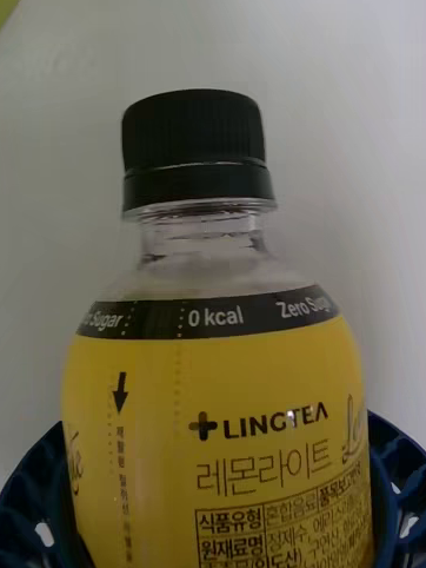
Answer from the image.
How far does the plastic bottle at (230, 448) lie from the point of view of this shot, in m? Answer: Roughly 0.082 m
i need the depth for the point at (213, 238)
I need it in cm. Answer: Roughly 10.3 cm
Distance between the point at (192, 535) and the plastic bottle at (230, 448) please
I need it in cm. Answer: Roughly 1.7 cm
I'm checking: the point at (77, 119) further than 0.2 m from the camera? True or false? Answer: False
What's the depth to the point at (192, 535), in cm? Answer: Roughly 8.2 cm
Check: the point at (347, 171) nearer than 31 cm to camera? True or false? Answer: True
